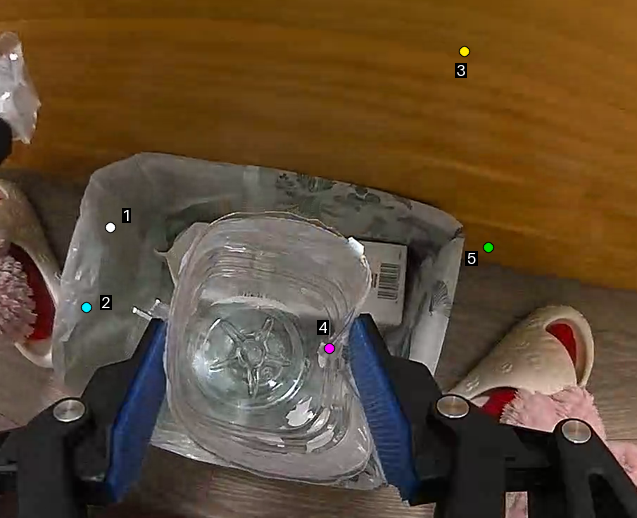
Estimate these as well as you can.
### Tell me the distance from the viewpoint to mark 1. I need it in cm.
31.6

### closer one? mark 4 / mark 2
mark 4

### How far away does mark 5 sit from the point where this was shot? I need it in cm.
37.3

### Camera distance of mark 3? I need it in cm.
14.3

